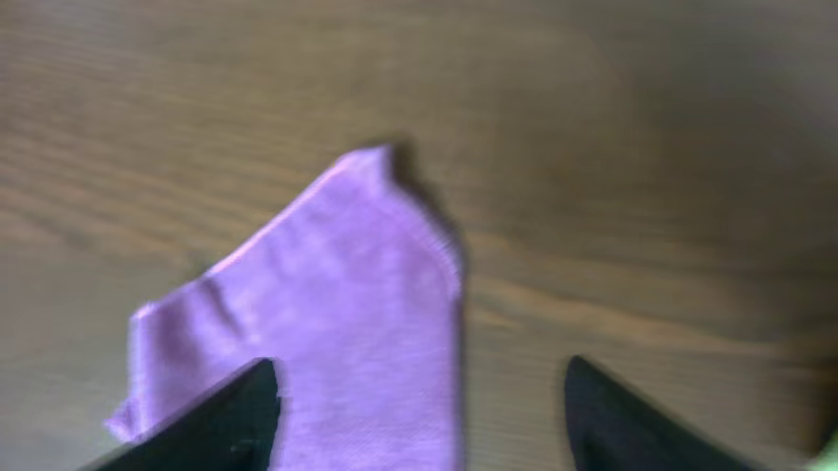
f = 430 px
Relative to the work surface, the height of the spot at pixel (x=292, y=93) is 0 millimeters.
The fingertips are 155 millimeters off the work surface.
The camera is 254 millimeters above the work surface.
